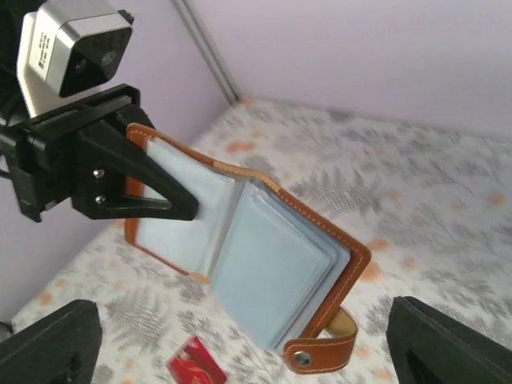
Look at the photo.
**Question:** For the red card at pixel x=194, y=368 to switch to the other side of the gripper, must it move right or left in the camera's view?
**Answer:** right

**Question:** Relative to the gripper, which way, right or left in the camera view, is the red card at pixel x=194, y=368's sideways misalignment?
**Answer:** left

